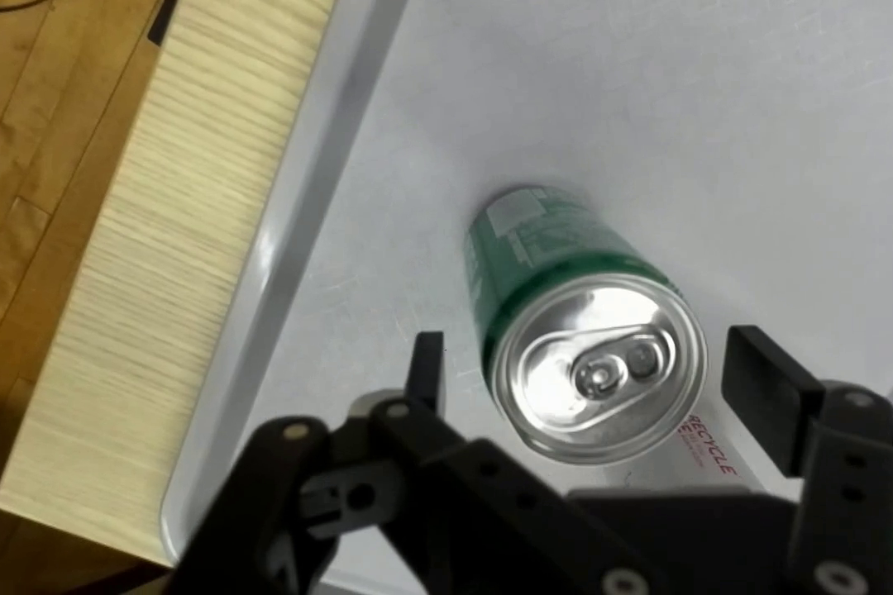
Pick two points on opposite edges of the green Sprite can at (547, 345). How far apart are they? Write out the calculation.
Real size ≈ 5.0 cm
Opposite edges: (490, 391), (649, 264)
Apparent size = √((649 − 490)² + (391 − 264)²) = 203 px
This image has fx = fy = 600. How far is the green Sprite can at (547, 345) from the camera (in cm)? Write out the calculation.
Depth = focal length × real size / apparent size = 600 × 5.0 / 203 = 14.8 cm
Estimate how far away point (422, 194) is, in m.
0.235
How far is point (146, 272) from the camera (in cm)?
24.3
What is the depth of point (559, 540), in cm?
7.5
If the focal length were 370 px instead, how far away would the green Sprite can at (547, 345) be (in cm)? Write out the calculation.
Depth = focal length × real size / apparent size = 370 × 5.0 / 203 = 9.1 cm
